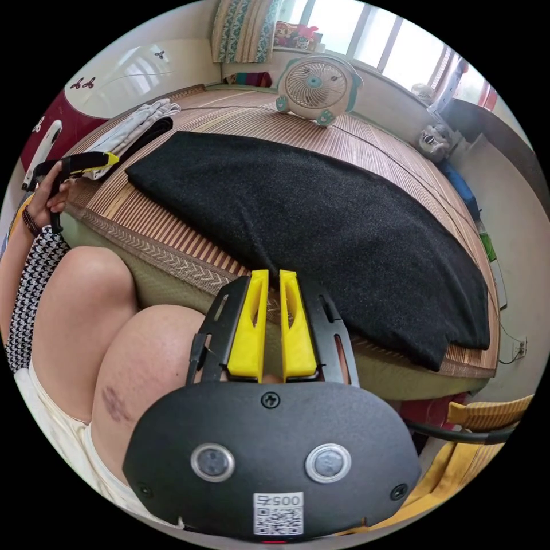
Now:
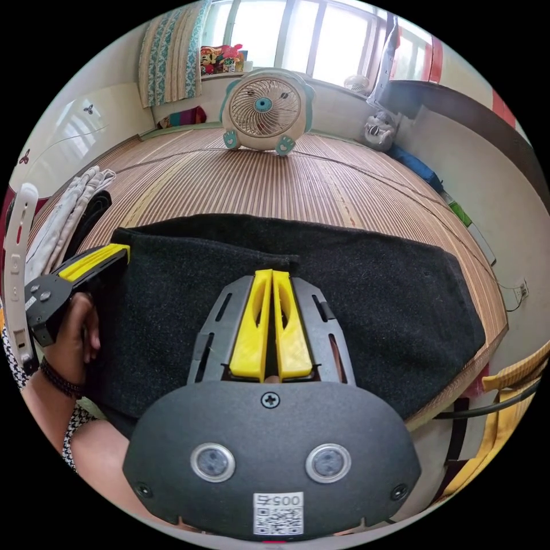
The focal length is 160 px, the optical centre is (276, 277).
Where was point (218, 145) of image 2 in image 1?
[271, 106]
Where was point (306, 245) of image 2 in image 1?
[299, 171]
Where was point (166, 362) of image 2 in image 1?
[176, 205]
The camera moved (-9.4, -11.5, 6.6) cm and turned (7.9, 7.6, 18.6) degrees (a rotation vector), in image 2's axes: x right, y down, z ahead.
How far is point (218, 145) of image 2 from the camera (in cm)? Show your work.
Same point in image 1: (271, 106)
Lens distortion: too large to triangulate
Depth by eye: about 50.2 cm
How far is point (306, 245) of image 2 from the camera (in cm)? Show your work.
Same point in image 1: (299, 171)
Lens distortion: too large to triangulate
Depth by eye: about 22.4 cm
